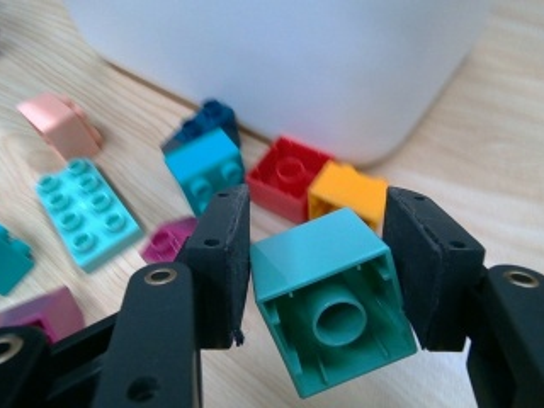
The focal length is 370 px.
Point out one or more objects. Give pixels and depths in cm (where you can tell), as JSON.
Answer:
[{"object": "white bin", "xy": [284, 58], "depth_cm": 14.7}, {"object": "orange brick", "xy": [344, 192], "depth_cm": 15.2}, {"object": "teal brick", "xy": [327, 298]}, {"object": "red brick", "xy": [288, 174], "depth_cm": 17.8}]

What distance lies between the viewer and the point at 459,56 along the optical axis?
0.681 ft

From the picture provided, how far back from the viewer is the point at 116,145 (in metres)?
0.229

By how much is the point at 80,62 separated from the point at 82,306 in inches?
8.05

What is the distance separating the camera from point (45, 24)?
0.327m

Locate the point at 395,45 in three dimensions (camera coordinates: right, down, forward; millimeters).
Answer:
(43, -56, 127)

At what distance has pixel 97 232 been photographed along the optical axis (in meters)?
0.180

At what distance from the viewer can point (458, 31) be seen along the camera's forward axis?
0.549 ft

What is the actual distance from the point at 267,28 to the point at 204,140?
0.060 m

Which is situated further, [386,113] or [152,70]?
[152,70]

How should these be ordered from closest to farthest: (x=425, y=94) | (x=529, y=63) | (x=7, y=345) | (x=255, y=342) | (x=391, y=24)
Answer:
(x=7, y=345) < (x=391, y=24) < (x=255, y=342) < (x=425, y=94) < (x=529, y=63)

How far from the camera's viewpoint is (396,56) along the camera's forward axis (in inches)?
5.19

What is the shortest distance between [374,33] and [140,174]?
0.147m

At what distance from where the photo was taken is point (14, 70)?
28.9cm

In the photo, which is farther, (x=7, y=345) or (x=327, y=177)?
(x=327, y=177)

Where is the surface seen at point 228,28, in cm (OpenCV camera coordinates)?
(-1.8, -7.3, 15.4)

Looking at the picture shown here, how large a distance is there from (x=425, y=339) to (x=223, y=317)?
0.044 metres

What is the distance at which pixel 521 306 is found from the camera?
0.197 feet
